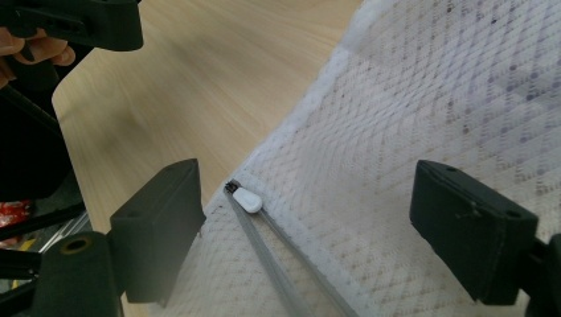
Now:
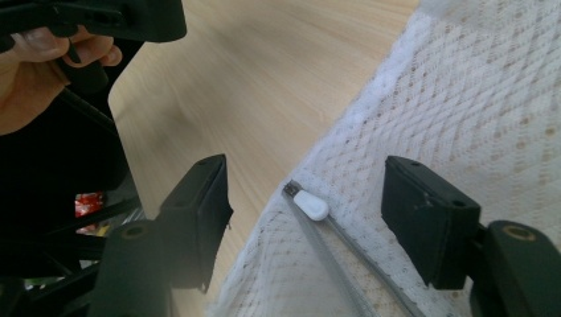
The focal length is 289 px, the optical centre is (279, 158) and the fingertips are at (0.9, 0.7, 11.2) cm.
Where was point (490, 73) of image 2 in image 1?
[384, 98]
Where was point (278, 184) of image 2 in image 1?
[220, 183]
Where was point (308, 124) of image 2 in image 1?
[251, 132]
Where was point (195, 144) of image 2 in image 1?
[145, 148]
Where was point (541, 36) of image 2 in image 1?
[416, 74]
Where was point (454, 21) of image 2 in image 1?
[364, 57]
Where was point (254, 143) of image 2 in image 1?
[202, 147]
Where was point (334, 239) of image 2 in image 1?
[266, 229]
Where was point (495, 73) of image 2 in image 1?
[388, 98]
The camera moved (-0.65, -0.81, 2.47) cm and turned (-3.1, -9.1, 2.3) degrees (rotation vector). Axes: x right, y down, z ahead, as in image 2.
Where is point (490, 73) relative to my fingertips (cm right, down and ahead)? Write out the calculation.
Same point in image 1: (384, 98)
Lens distortion: small
With the camera's turn undone = (384, 98) rotated by (3.1, 9.1, -2.3) degrees = (438, 71)
Shift in x = 438 - 490 = -52 px
Pixels from centre = 438 - 279 = 159 px
Depth = (focal length * move right - pixels from centre * move ahead) / shift = (289 * (-0.65) - 159 * 2.47) / (-52) = (-187.85 - 392.73) / (-52) = -580.58 / (-52) = 11.2 cm
Right of the camera = (x - centre x) * depth / focal length = (490 - 279) * 11.2 / 289 = 8.2 cm
Down from the camera = (y - centre y) * depth / focal length = (73 - 158) * 11.2 / 289 = -3.3 cm
Offset = (right, down, depth) - fingertips = (8.2, -3.3, 11.2) - (0.9, 0.7, 11.2) = (7.3, -4.0, 0.0) cm
Between the fingers? no
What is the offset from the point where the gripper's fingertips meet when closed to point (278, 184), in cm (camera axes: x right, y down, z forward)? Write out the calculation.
Same point in image 1: (220, 183)
Lens distortion: small
With the camera's turn undone = (220, 183) rotated by (3.1, 9.1, -2.3) degrees = (268, 168)
Shift in y = 168 - 184 = -16 px
Pixels from centre = 168 - 158 = 10 px
Depth = (focal length * move down - pixels from centre * move ahead) / shift = (289 * (-0.81) - 10 * 2.47) / (-16) = (-234.09 - 24.7) / (-16) = -258.79 / (-16) = 16.2 cm
Right of the camera = (x - centre x) * depth / focal length = (278 - 279) * 16.2 / 289 = -0.1 cm
Down from the camera = (y - centre y) * depth / focal length = (184 - 158) * 16.2 / 289 = 1.5 cm
Offset = (right, down, depth) - fingertips = (-0.1, 1.5, 16.2) - (0.9, 0.7, 11.2) = (-1.0, 0.8, 5.0) cm
Between the fingers? no
